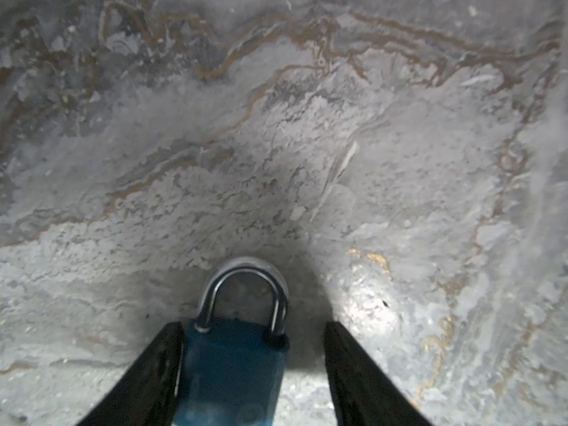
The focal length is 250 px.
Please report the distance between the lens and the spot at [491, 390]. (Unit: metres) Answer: approx. 0.111 m
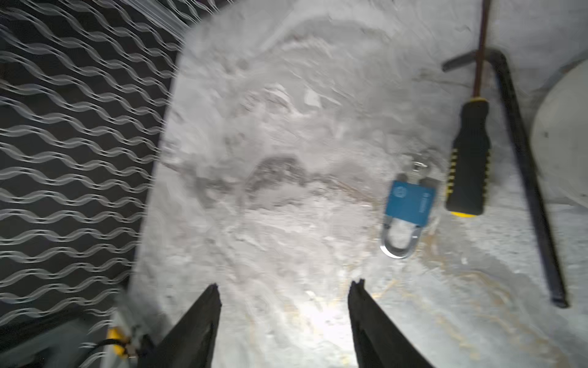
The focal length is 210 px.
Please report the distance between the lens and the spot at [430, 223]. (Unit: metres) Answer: approx. 0.198 m
